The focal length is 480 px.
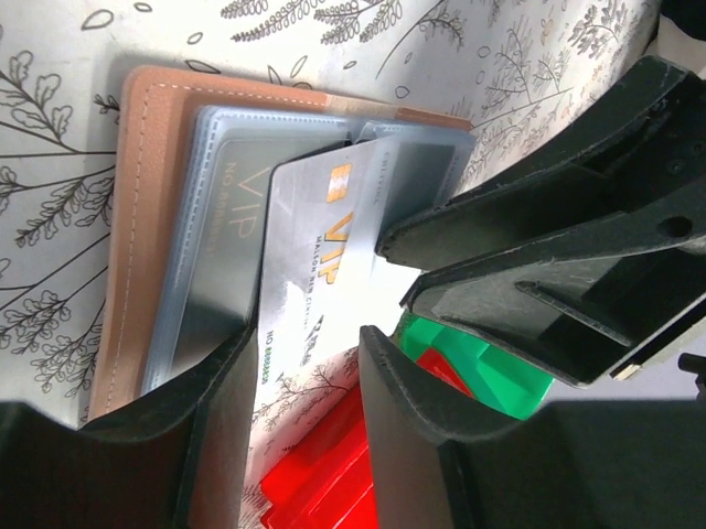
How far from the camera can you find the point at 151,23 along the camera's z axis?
3.41 inches

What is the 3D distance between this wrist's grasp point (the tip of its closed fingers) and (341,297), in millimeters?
29

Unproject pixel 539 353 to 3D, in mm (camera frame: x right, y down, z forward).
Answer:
(66, 32, 173)

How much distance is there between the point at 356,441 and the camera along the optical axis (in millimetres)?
229

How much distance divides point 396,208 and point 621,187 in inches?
3.45

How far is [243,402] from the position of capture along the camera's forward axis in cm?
11.1

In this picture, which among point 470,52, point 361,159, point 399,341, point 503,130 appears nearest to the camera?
point 361,159

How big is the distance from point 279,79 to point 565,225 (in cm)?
12.9

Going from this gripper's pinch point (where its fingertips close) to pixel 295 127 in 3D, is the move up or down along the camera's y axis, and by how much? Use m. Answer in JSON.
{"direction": "up", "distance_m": 0.054}

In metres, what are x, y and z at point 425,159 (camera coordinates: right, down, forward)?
(0.025, -0.037, 0.170)

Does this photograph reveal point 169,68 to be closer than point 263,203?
Yes

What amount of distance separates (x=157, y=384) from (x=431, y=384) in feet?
0.243

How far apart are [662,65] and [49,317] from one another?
0.207 meters

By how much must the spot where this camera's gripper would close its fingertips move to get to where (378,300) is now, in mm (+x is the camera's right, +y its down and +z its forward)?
(24, -5, 52)

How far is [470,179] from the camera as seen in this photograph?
25.5cm

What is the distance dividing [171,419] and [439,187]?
0.143m

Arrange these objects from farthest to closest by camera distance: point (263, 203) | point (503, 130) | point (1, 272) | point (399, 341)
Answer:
1. point (399, 341)
2. point (503, 130)
3. point (263, 203)
4. point (1, 272)

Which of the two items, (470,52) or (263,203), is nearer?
(263,203)

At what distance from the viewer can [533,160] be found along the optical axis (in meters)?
0.183

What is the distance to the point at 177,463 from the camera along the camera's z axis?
2.32 inches

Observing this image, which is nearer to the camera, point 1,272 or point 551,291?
point 1,272

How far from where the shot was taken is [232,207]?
0.365 ft

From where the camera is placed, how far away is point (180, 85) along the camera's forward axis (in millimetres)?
92

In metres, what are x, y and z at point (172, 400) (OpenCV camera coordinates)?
(-0.032, 0.024, 0.082)

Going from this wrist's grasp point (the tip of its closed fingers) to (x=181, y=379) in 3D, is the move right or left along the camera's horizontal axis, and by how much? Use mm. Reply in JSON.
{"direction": "left", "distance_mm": 21}

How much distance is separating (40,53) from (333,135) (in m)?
0.071

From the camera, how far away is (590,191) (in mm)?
185
